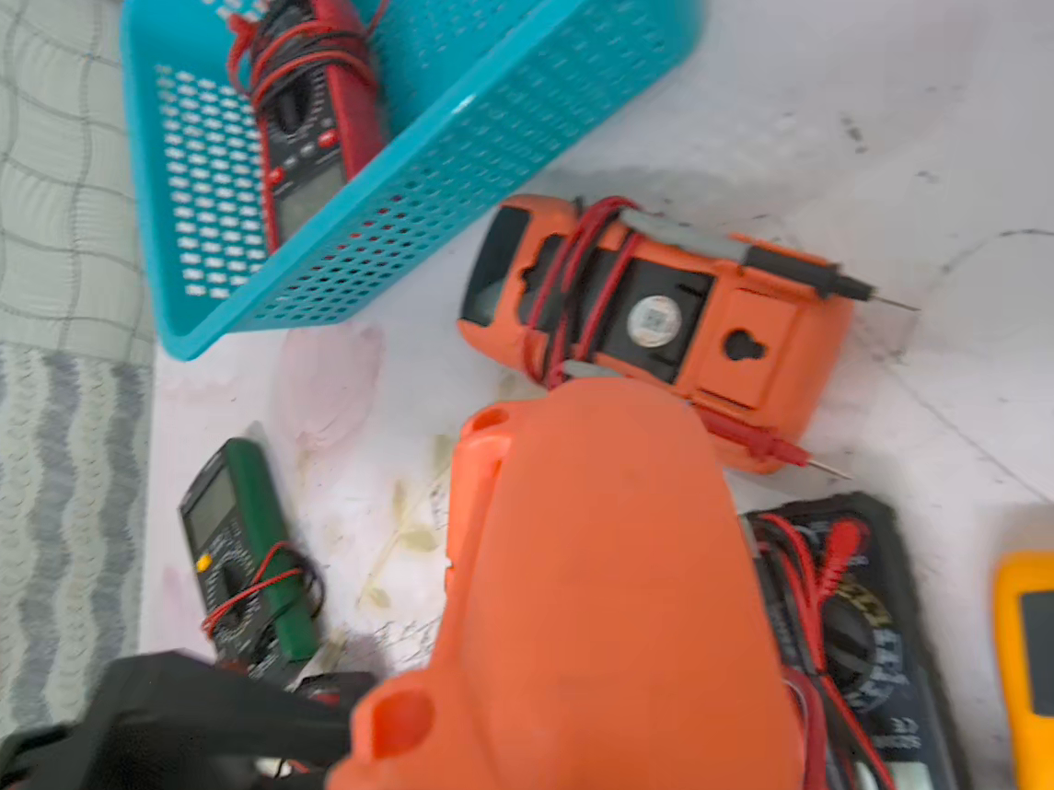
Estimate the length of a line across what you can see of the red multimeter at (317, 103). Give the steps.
True span ≈ 8.1 cm
Endpoints: (255, 117), (377, 90)
Span in the image = √((377 - 255)² + (117 - 90)²) = 125 px
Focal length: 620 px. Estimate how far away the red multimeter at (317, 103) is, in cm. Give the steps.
Distance = focal length × true span / span in the image = 620 × 8.1 / 125 = 40.2 cm
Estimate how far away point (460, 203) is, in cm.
33.2
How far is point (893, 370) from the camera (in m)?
0.242
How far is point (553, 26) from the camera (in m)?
0.217
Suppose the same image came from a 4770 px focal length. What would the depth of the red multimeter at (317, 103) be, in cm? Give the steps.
Distance = focal length × true span / span in the image = 4770 × 8.1 / 125 = 309.1 cm
